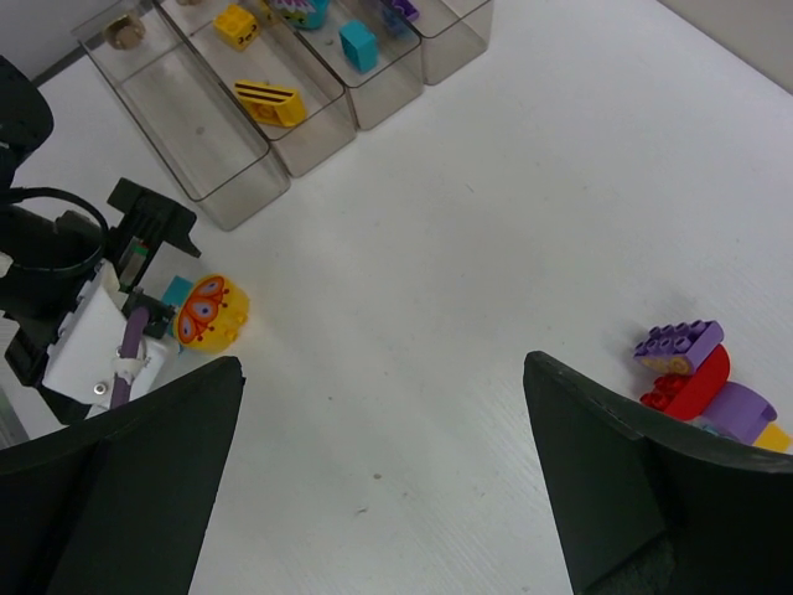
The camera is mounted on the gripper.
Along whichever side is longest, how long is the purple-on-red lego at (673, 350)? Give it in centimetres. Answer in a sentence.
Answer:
The actual length of the purple-on-red lego at (673, 350) is close to 6.0 cm.
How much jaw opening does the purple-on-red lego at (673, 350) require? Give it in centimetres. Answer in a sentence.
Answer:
The purple-on-red lego at (673, 350) measures 3.3 cm across.
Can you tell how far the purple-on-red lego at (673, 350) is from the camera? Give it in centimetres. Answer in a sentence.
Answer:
The purple-on-red lego at (673, 350) is at a depth of 32.3 cm.
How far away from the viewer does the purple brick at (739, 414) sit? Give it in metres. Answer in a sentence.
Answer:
The depth of the purple brick at (739, 414) is 0.306 m.
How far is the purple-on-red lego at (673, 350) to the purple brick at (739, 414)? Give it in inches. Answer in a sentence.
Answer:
The estimated distance from the purple brick at (739, 414) to the purple-on-red lego at (673, 350) is 2.1 in.
